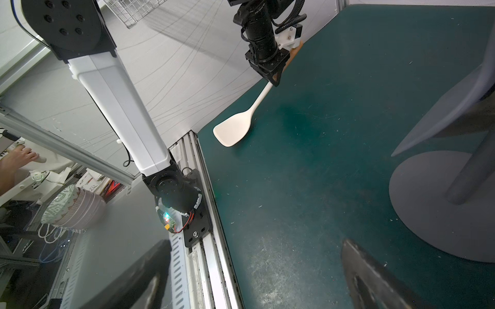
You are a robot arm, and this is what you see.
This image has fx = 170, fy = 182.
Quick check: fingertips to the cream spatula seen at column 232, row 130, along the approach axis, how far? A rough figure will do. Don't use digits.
forty-three centimetres
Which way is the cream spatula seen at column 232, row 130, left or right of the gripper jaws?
left
